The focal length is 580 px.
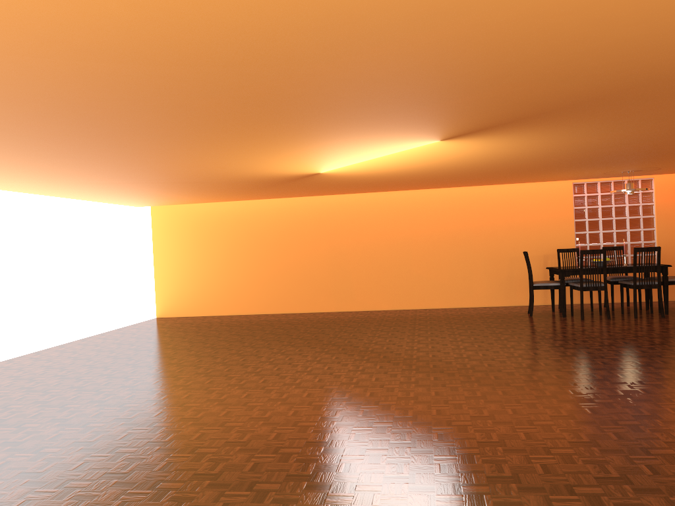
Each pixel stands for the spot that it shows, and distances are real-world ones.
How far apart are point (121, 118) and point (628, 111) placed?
298 centimetres

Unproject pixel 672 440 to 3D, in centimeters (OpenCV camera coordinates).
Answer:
(155, 87, 271)

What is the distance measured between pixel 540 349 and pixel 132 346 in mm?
4174

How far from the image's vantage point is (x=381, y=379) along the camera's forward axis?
423 centimetres

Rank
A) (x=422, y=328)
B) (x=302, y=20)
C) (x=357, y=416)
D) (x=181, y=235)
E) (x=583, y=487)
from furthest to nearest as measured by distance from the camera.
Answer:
(x=181, y=235), (x=422, y=328), (x=357, y=416), (x=583, y=487), (x=302, y=20)

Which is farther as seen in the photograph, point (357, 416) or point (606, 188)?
point (606, 188)

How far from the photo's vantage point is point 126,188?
633cm

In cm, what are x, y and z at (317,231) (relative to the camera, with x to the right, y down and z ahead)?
(-30, -32, 879)

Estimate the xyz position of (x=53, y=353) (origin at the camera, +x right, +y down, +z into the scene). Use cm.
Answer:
(-299, 106, 615)

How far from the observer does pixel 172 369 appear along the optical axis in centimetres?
498

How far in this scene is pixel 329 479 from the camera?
2.45 meters

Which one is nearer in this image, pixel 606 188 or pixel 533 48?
pixel 533 48

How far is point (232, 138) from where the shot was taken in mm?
3822

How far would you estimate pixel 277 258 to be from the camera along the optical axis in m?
8.88

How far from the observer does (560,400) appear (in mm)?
3464

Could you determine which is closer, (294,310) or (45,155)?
(45,155)

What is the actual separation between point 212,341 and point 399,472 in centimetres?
426

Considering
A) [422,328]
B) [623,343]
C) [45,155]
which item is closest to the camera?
[45,155]

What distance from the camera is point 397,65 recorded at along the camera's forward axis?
7.97ft

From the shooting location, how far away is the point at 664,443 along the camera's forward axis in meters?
2.67

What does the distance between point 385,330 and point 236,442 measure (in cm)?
379

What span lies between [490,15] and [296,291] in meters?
7.14

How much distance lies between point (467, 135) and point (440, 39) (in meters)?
2.05
